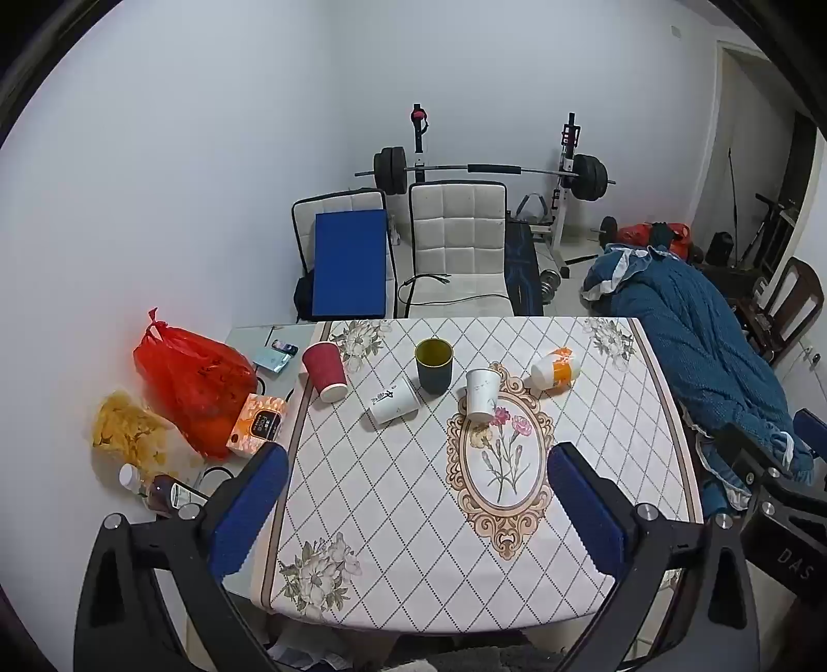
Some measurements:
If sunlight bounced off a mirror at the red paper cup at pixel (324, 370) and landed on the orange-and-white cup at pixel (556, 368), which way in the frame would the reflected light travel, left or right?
right
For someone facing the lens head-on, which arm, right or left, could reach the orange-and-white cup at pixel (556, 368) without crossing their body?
left
